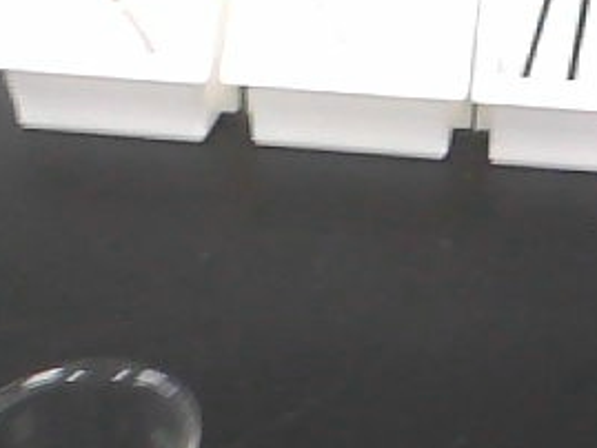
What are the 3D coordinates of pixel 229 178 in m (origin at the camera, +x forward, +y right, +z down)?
(0.683, -0.042, -0.028)

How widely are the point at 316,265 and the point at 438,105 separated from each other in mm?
144

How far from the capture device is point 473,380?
1.648 feet

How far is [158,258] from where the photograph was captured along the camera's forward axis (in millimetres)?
605

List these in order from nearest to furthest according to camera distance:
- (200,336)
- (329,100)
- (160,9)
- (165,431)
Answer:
(165,431)
(200,336)
(329,100)
(160,9)

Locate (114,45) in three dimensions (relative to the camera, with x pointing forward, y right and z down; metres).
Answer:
(0.777, -0.126, -0.123)

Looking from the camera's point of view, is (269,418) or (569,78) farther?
(569,78)

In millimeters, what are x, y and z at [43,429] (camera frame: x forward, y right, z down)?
(359, -81, 66)

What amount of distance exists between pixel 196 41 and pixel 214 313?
0.667ft

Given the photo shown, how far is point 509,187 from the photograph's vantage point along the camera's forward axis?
66.1 cm

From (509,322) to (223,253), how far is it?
0.16m

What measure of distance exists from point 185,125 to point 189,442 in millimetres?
410

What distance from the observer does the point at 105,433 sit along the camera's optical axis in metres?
0.37

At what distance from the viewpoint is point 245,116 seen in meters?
0.76

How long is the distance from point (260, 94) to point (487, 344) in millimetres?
248

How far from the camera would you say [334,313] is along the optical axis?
0.55 metres

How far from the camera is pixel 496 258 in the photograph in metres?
0.59

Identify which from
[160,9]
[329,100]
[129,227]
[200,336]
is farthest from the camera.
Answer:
[160,9]

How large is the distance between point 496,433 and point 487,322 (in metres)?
0.08

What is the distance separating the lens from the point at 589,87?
633mm

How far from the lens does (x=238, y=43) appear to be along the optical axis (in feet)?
2.24

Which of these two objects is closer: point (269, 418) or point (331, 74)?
point (269, 418)
